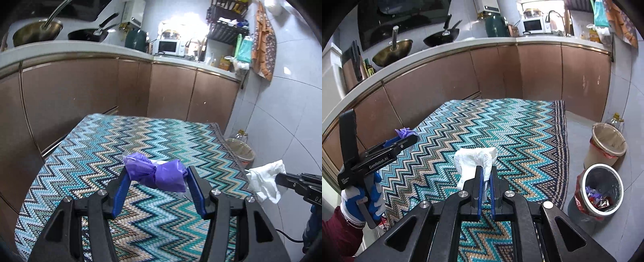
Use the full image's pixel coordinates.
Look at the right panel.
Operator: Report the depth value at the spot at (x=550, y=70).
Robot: Somewhere near 901 millimeters.
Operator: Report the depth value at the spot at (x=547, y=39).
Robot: Somewhere near 717 millimeters.
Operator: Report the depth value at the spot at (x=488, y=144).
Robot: Somewhere near 338 millimeters.
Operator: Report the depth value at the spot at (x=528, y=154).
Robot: Somewhere near 280 millimeters.
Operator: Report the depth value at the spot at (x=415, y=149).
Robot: Somewhere near 392 millimeters.
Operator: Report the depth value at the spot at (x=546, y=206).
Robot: Somewhere near 61 millimeters.
